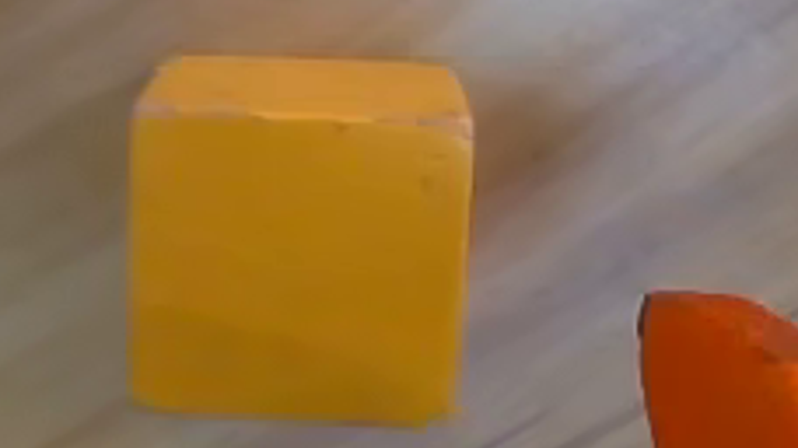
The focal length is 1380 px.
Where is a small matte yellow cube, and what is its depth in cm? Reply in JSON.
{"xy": [299, 183], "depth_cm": 16.2}
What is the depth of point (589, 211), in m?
0.20
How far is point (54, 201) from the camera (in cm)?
20.7
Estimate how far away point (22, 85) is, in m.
0.20
